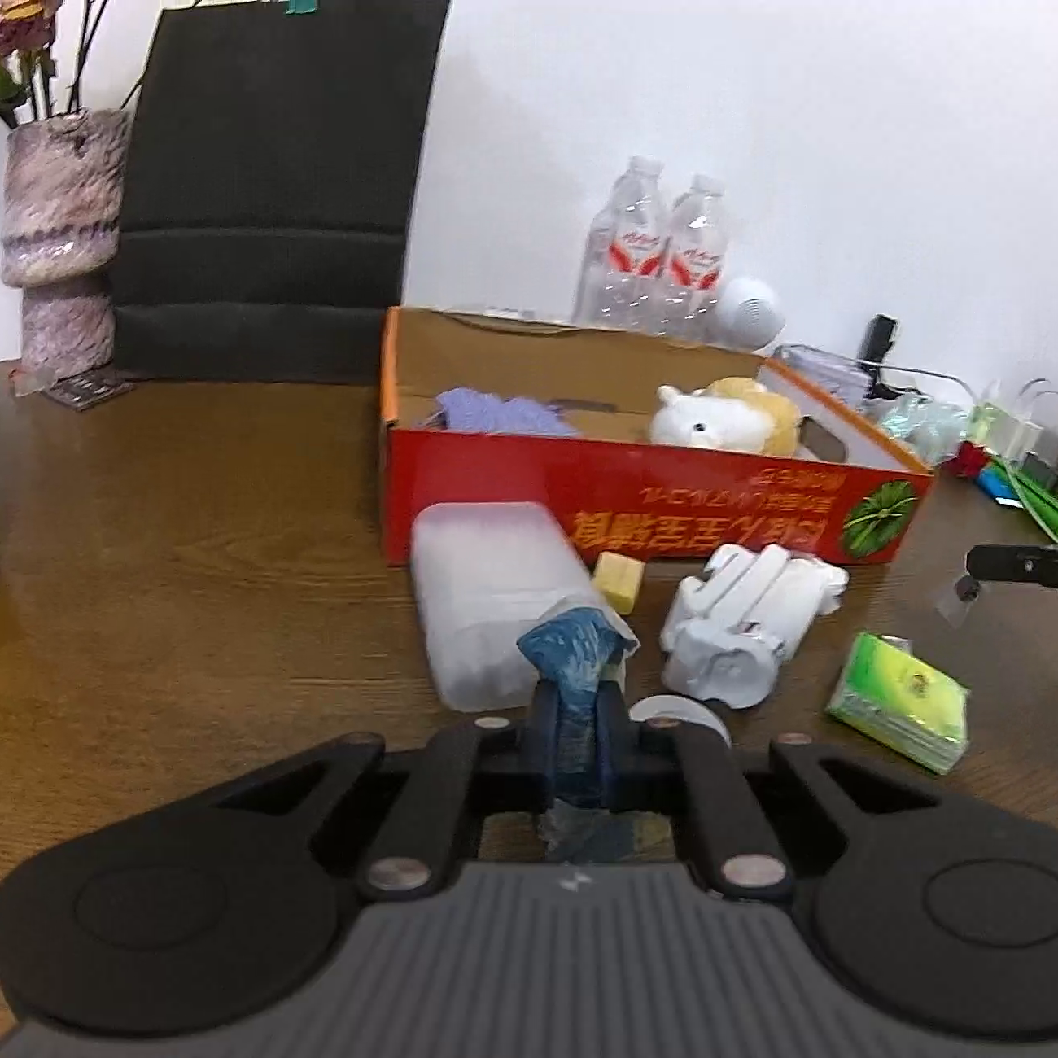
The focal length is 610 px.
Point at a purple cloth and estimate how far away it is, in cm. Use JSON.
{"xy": [498, 412], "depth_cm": 41.2}
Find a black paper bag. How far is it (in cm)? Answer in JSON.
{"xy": [274, 188], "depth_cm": 35.8}
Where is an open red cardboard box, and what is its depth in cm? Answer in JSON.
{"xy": [649, 505], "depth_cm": 29.1}
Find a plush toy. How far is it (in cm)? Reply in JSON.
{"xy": [726, 420], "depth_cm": 41.8}
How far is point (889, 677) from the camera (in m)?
0.242
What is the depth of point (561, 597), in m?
0.216
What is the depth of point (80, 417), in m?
0.333
